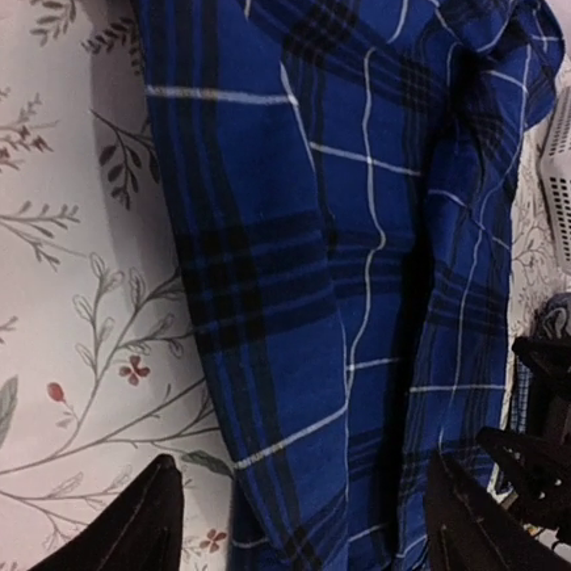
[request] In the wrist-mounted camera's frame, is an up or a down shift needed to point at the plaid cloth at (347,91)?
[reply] up
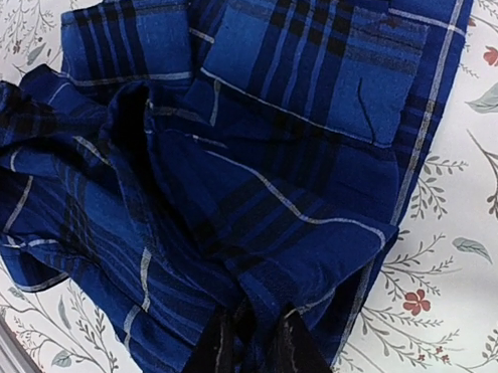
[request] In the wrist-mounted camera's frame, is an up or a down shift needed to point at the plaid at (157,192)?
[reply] up
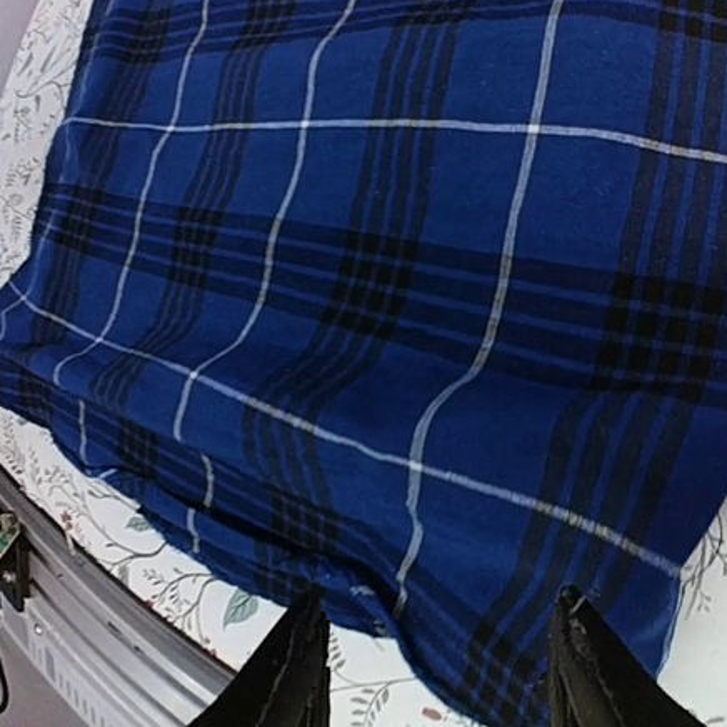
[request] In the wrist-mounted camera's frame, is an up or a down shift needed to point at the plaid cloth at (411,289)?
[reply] up
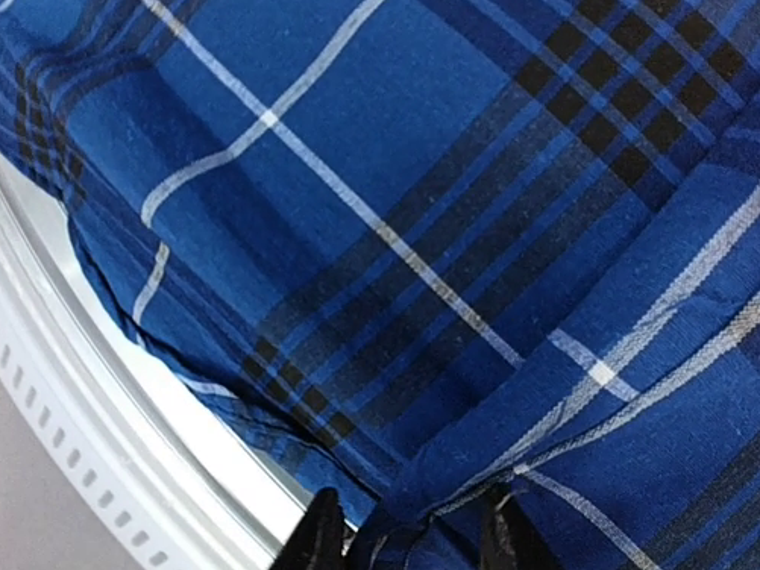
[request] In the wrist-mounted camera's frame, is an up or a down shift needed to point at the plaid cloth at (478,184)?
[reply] up
